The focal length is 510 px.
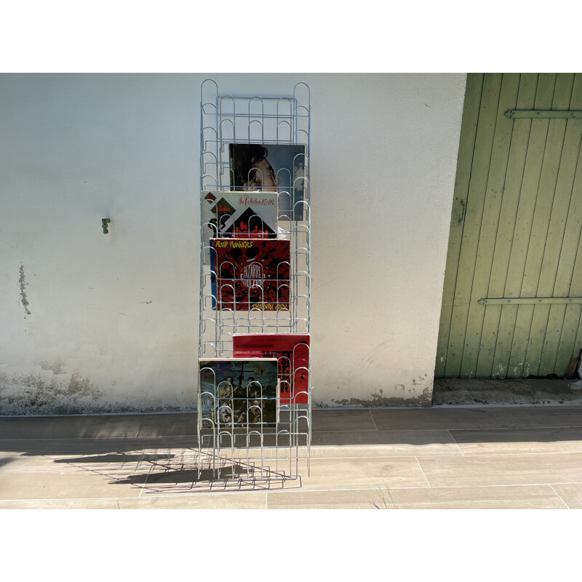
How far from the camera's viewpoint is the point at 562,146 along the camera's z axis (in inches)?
106

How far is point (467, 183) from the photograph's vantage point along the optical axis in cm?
272

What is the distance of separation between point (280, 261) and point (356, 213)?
707 mm

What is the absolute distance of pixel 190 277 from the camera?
262cm

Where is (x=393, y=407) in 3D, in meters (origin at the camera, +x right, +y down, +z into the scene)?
(0.58, 0.65, 2.89)

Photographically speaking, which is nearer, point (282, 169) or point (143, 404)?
point (282, 169)

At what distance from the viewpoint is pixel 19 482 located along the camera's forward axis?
221 centimetres

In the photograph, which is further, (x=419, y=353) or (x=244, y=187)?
(x=419, y=353)

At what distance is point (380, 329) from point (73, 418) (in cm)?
172

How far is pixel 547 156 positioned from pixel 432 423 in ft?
5.05

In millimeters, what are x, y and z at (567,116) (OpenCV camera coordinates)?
(1428, -903, 2641)

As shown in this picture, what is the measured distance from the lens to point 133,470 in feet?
7.59

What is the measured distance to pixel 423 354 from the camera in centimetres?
282

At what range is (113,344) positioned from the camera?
107 inches

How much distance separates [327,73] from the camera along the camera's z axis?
2.39m

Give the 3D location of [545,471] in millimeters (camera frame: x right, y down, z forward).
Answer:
(1157, 817, 2322)

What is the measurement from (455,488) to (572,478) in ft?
1.82

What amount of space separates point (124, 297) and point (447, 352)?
1.87 m

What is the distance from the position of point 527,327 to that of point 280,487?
1.78 meters

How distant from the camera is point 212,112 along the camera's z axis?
2422mm
